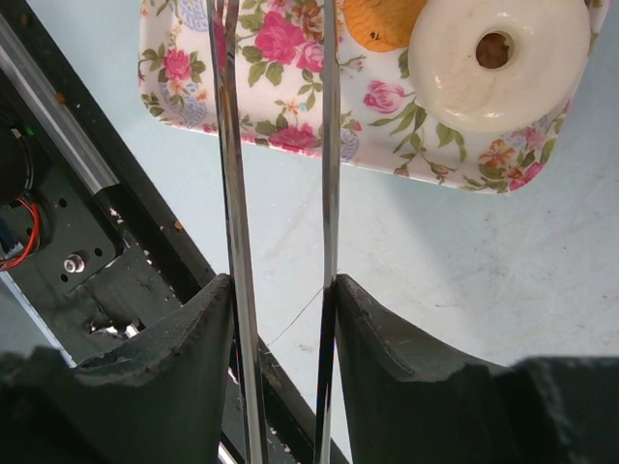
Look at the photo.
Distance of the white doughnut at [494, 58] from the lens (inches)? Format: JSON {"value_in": 7.1}
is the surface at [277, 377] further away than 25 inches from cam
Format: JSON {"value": false}
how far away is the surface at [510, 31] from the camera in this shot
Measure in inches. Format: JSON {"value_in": 6.8}
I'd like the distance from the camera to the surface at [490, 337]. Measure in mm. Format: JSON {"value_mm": 245}
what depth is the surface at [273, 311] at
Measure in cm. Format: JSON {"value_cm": 27.1}
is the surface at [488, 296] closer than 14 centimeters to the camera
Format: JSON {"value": false}
